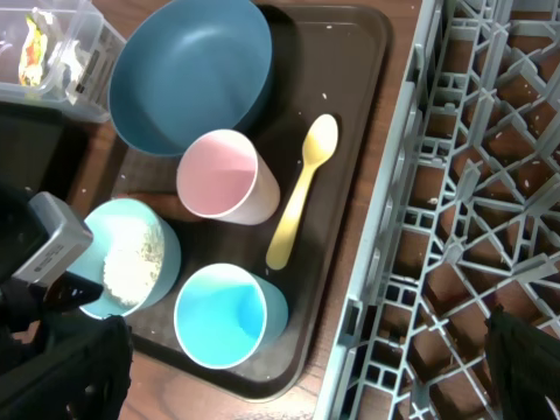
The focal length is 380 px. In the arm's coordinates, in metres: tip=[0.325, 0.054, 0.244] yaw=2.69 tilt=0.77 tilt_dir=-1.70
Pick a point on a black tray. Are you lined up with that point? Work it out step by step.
Black tray: at (331, 39)
Spot straight below the gripper: (387, 330)
Offset right in the image ≈ -0.041 m
Offset up in the image ≈ 0.304 m
Image right, in the arm's axes = (cos(yaw), sin(yaw)) = (cos(2.69), sin(2.69)) = (-0.900, 0.436)
Image up, in the arm's axes = (-sin(yaw), cos(yaw)) = (-0.436, -0.900)
Move = offset right · image right + offset up · image up = -0.041 · (-0.900, 0.436) + 0.304 · (-0.436, -0.900) = (-0.096, -0.291) m
Goal = tip + move = (0.325, 0.054) + (-0.096, -0.291) = (0.229, -0.237) m
Length of the move = √((-0.096)² + (-0.291)²) = 0.306 m
Lined up (within 0.02 m)? 0.306 ≥ 0.02, so no
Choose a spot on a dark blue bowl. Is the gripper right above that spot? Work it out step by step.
Dark blue bowl: at (191, 74)
Spot straight below the gripper: (387, 330)
Offset right in the image ≈ -0.215 m
Offset up in the image ≈ 0.295 m
Image right, in the arm's axes = (cos(yaw), sin(yaw)) = (cos(2.69), sin(2.69)) = (-0.900, 0.436)
Image up, in the arm's axes = (-sin(yaw), cos(yaw)) = (-0.436, -0.900)
Move = offset right · image right + offset up · image up = -0.215 · (-0.900, 0.436) + 0.295 · (-0.436, -0.900) = (0.065, -0.359) m
Goal = tip + move = (0.325, 0.054) + (0.065, -0.359) = (0.390, -0.305) m
Length of the move = √(0.065² + (-0.359)²) = 0.365 m
Lined up (within 0.02 m)? 0.365 ≥ 0.02, so no
